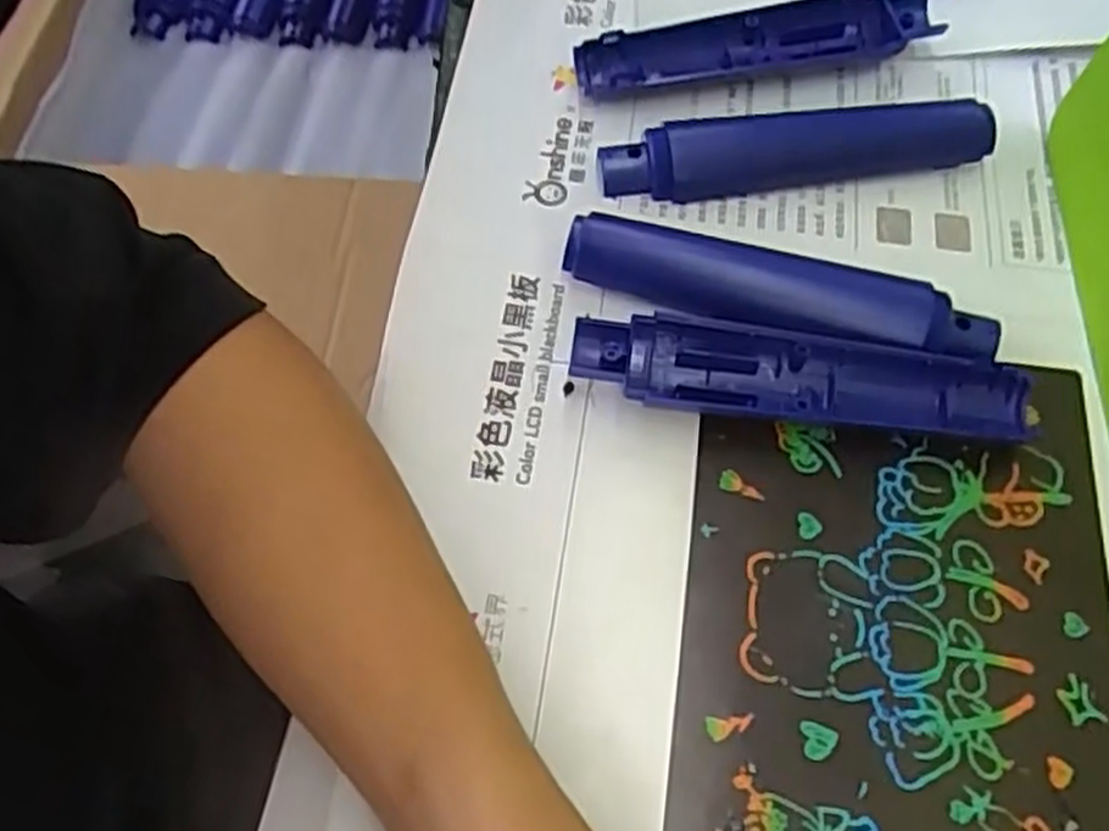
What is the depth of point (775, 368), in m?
0.343
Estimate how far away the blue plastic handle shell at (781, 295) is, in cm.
37.0
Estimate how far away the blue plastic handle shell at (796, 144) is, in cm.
40.3
